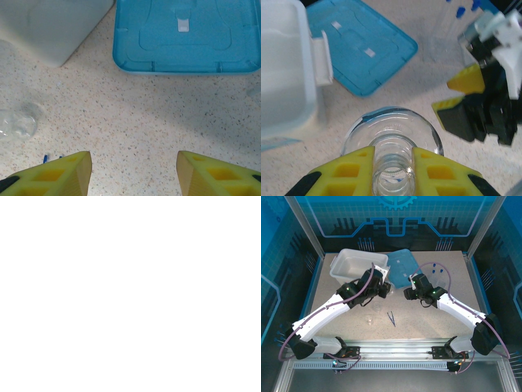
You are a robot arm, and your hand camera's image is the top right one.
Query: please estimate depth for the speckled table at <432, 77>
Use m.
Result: ~0.444 m
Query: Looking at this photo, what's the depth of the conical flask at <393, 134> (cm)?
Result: ~11.3 cm
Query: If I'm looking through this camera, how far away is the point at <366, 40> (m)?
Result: ~0.461 m
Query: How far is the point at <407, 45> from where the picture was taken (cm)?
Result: ~47.2 cm
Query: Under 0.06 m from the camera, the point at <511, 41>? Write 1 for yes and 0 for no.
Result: 0
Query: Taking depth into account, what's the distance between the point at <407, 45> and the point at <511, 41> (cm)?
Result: ~36.3 cm
